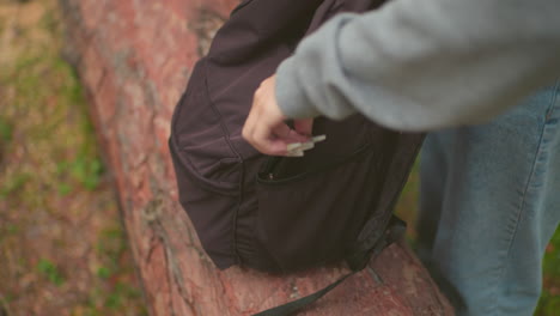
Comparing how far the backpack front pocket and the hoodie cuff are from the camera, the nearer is the hoodie cuff.
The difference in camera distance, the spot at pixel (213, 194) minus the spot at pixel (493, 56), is 15.7 inches.
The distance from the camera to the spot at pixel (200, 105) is 45.9 inches.
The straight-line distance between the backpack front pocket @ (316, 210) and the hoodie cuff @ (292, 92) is 11.2 inches.
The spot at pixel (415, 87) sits 30.3 inches from the camera.
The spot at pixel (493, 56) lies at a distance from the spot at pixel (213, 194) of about 21.6 inches.
